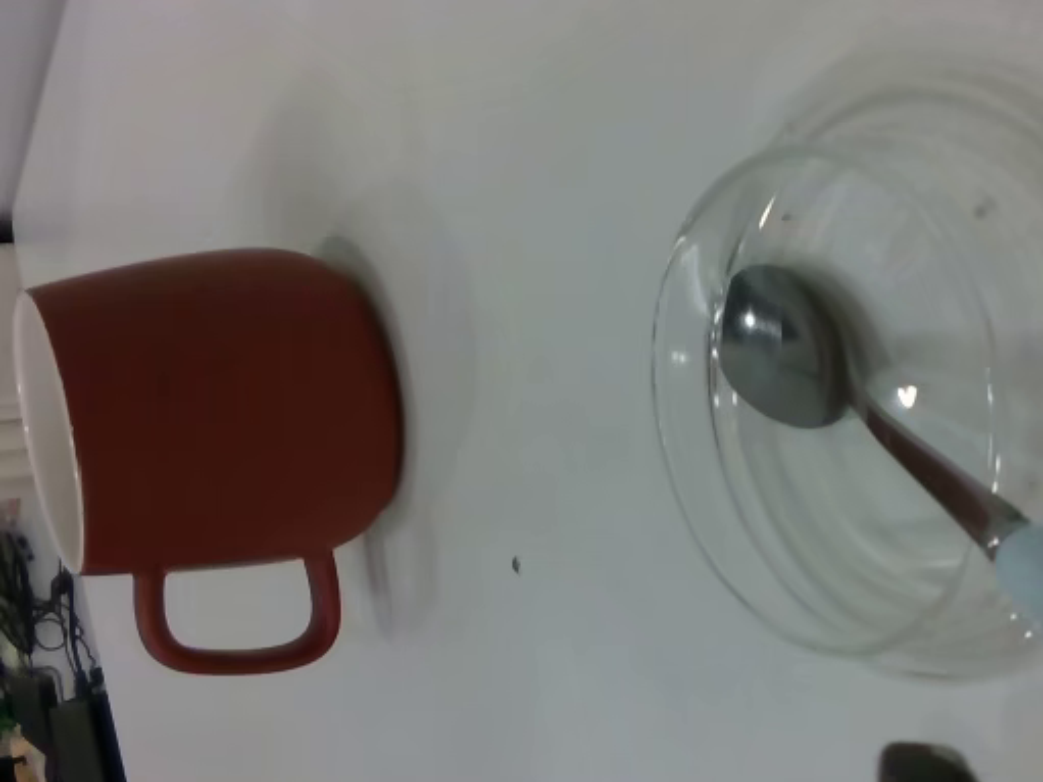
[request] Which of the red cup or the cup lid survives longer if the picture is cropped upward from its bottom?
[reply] the red cup
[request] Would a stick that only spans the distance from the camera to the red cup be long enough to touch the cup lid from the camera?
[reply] yes
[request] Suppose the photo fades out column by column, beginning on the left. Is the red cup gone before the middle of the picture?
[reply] yes
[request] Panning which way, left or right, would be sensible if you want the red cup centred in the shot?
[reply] left
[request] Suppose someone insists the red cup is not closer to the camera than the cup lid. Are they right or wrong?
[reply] right
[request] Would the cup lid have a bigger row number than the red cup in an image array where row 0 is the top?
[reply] yes
